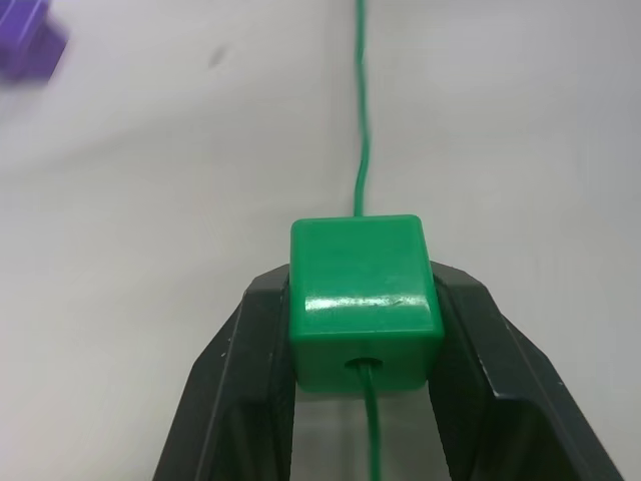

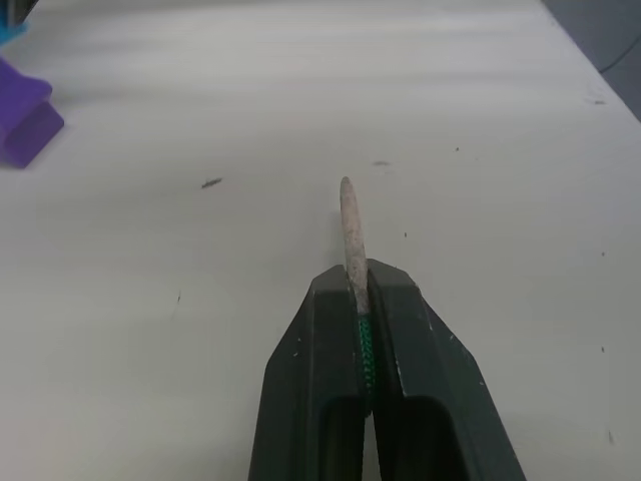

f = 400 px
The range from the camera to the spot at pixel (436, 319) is 7.2 centimetres.
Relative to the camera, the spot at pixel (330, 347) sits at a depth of 6.3 centimetres.
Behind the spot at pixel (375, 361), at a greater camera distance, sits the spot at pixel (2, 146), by 7.6 centimetres.
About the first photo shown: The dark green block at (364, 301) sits 7.3 centimetres from the camera.
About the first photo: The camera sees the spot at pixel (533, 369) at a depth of 6.0 centimetres.
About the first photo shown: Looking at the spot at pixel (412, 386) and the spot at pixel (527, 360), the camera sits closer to the spot at pixel (527, 360).
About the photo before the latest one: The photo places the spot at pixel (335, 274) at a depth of 7.7 centimetres.
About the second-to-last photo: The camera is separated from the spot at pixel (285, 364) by 6.8 centimetres.
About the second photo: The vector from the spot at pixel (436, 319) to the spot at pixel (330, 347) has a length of 2.2 centimetres.
